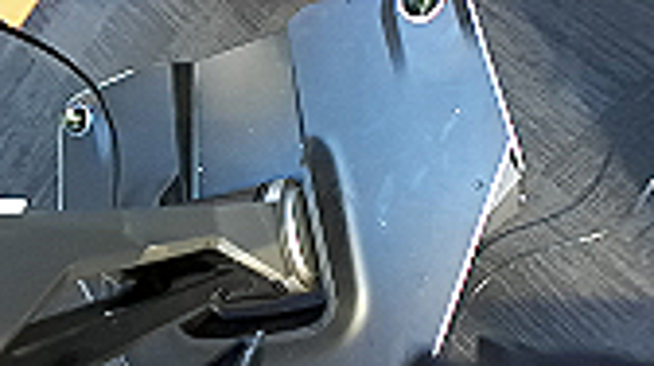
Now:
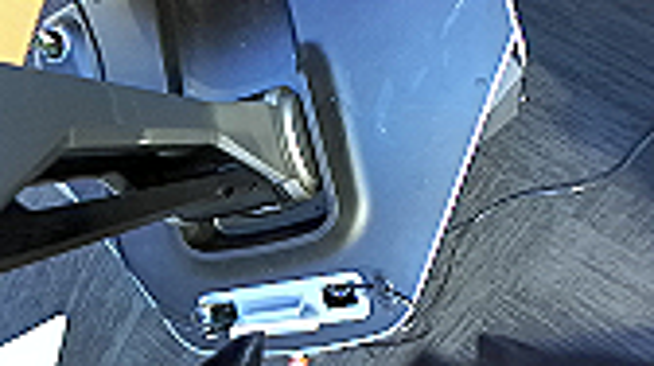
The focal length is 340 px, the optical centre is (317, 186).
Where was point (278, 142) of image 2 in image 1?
[278, 237]
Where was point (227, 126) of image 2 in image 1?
[228, 228]
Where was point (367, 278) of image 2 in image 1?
out of view
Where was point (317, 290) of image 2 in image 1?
out of view
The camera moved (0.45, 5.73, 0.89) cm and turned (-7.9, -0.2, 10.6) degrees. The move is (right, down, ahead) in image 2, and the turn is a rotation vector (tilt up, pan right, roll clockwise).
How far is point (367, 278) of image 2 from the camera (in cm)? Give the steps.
In image 1: out of view, so can't triangulate
Depth by eye ≈ 40.5 cm
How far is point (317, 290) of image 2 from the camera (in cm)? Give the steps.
In image 1: out of view, so can't triangulate
Depth by eye ≈ 42.1 cm
